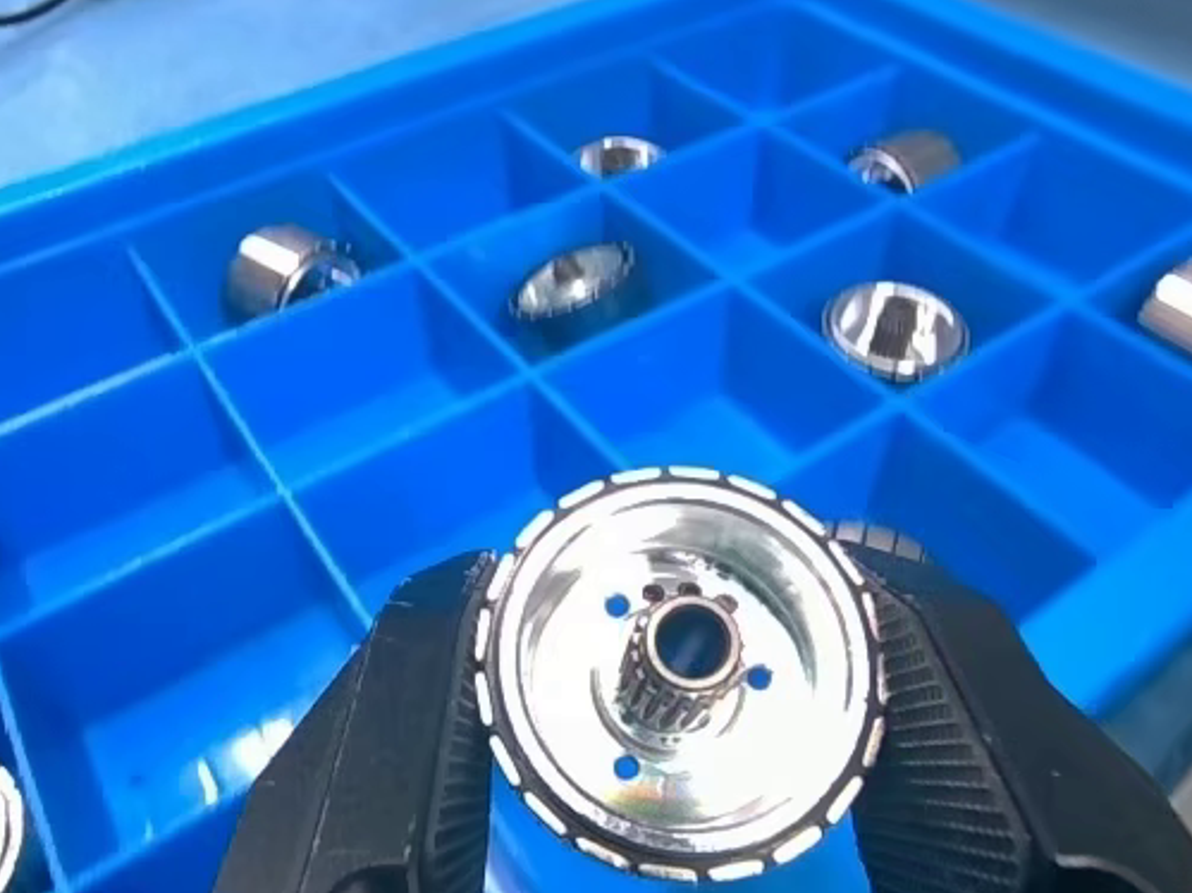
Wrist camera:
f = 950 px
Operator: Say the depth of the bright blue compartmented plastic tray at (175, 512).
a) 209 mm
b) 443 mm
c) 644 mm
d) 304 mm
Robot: a) 209 mm
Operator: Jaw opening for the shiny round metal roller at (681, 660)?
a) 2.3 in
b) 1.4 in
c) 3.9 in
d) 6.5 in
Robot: b) 1.4 in
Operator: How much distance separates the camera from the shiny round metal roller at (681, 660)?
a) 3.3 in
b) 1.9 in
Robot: a) 3.3 in
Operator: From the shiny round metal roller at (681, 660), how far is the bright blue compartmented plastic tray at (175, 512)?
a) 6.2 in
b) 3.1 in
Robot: a) 6.2 in
